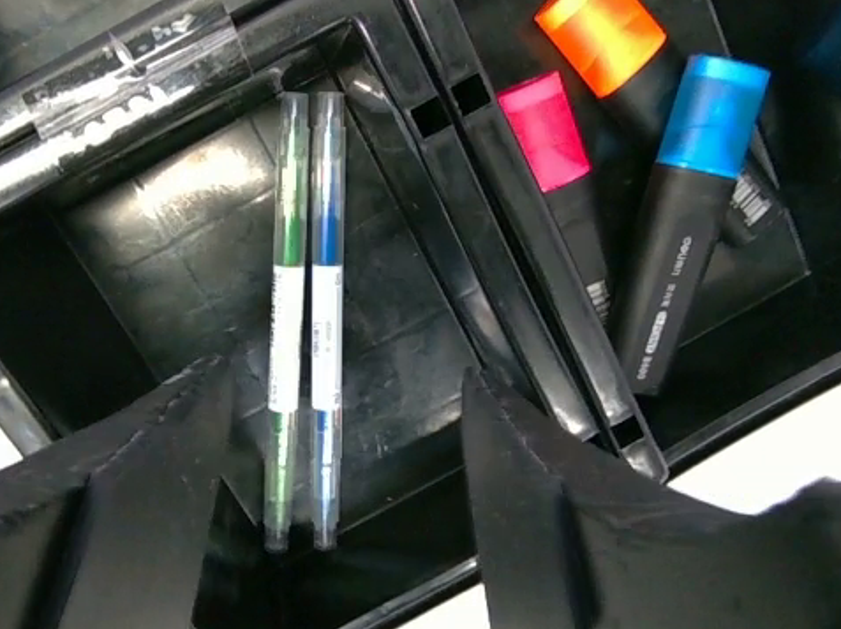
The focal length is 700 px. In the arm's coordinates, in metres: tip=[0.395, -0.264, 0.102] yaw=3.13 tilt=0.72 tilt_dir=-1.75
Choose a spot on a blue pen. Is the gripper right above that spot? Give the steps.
Blue pen: pixel (325, 314)
Going straight down, the gripper lands at: (318, 314)
Offset right in the image ≈ 0.003 m
Offset up in the image ≈ 0.000 m
Image right, in the arm's axes = (cos(yaw), sin(yaw)) = (cos(3.13), sin(3.13)) = (-1.000, 0.012)
Image up, in the arm's axes = (-sin(yaw), cos(yaw)) = (-0.012, -1.000)
Move = offset right · image right + offset up · image up = 0.003 · (-1.000, 0.012) + 0.000 · (-0.012, -1.000) = (-0.003, 0.000) m
Goal = tip + move = (0.395, -0.264) + (-0.003, 0.000) = (0.392, -0.264) m
Length of the move = √((-0.003)² + 0.000²) = 0.003 m
Lined up (within 0.02 m)? 0.003 < 0.02, so yes
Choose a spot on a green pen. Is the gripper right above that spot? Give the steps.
Green pen: pixel (284, 332)
Going straight down, the gripper lands at: (318, 314)
Offset right in the image ≈ -0.010 m
Offset up in the image ≈ -0.005 m
Image right, in the arm's axes = (cos(yaw), sin(yaw)) = (cos(3.13), sin(3.13)) = (-1.000, 0.012)
Image up, in the arm's axes = (-sin(yaw), cos(yaw)) = (-0.012, -1.000)
Move = offset right · image right + offset up · image up = -0.010 · (-1.000, 0.012) + (-0.005) · (-0.012, -1.000) = (0.010, 0.005) m
Goal = tip + move = (0.395, -0.264) + (0.010, 0.005) = (0.405, -0.259) m
Length of the move = √(0.010² + 0.005²) = 0.011 m
Lined up (within 0.02 m)? 0.011 < 0.02, so yes
